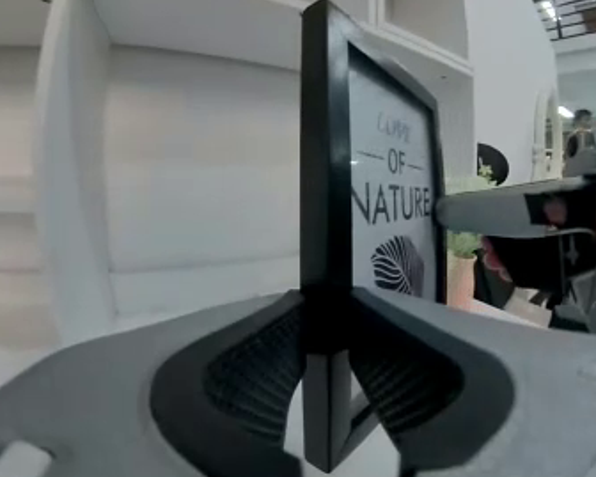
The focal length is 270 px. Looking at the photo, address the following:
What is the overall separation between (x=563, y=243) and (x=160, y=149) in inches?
22.97

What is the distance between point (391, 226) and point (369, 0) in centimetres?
38.6

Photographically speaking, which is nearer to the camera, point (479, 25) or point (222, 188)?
point (222, 188)

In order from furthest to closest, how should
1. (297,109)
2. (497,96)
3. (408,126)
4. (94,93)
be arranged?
1. (497,96)
2. (297,109)
3. (94,93)
4. (408,126)

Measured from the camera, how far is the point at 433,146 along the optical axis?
0.547ft

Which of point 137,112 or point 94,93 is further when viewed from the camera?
point 137,112

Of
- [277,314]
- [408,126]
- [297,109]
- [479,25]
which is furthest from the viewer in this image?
[479,25]

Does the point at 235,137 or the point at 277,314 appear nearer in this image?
the point at 277,314

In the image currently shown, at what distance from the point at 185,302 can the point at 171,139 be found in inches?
12.63

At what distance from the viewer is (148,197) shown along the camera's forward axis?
48.7cm

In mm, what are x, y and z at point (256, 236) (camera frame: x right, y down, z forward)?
(-90, -3, 595)

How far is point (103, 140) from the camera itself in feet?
1.385

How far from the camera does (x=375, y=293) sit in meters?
0.107

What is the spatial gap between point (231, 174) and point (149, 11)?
1.087 ft

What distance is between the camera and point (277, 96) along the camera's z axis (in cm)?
52.5

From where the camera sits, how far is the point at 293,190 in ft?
1.979

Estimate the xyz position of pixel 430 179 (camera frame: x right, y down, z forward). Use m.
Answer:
(0.088, -0.036, 0.163)

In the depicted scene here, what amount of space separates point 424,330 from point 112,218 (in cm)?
55.3

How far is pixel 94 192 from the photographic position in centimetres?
39.6

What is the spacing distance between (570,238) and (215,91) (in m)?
0.575

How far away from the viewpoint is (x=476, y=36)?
75.0 centimetres

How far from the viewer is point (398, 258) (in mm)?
141

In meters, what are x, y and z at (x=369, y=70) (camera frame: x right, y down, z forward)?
(0.035, -0.083, 0.113)
